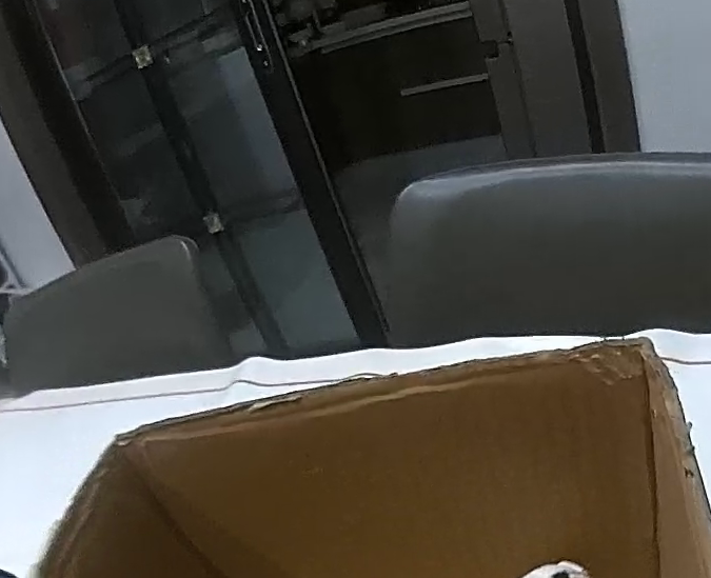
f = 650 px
Between the point at (619,533) and the point at (396,117), what's closest to the camera? Format: JSON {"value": "point at (619,533)"}
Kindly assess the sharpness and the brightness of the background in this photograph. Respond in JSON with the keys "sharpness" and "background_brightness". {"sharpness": "somewhat soft", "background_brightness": "dim"}
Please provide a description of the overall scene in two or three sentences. An open brown cardboard box stands in the foreground on a surface with a white covering, and a small white and black item is partly visible at the bottom edge of the view. Dark grey seats with smooth backs are positioned behind the covered surface. Further back, there is a dark-framed glass door or partition between pale walls, and the whole view is tilted.
What depth would a depth sensor at the camera report for the open cardboard box located at (399,472) (meters)? Format: JSON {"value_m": 0.25}
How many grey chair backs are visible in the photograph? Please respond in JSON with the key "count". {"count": 2}
